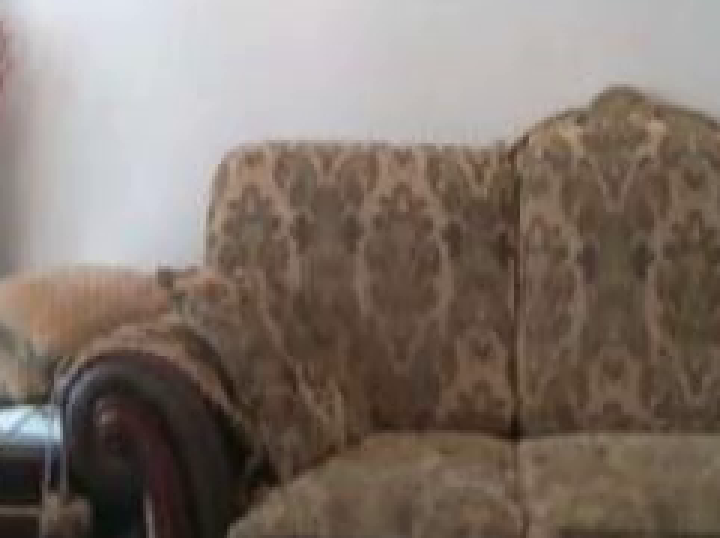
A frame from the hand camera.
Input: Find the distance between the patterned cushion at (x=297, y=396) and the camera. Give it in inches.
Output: 74.8 in
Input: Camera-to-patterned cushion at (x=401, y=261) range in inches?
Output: 88.1 in
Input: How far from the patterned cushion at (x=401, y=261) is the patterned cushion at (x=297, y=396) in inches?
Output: 18.1 in
